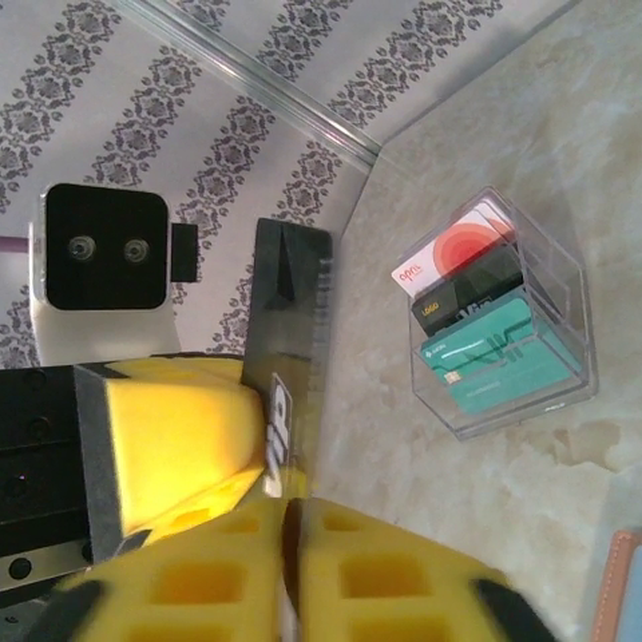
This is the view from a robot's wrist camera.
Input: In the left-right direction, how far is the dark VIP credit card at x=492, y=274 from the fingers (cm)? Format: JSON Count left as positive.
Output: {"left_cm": -12.8}
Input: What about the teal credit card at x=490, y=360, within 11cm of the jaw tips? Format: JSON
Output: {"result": false}
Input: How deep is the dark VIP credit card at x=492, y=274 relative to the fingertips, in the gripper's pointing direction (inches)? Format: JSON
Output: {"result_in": 9.3}
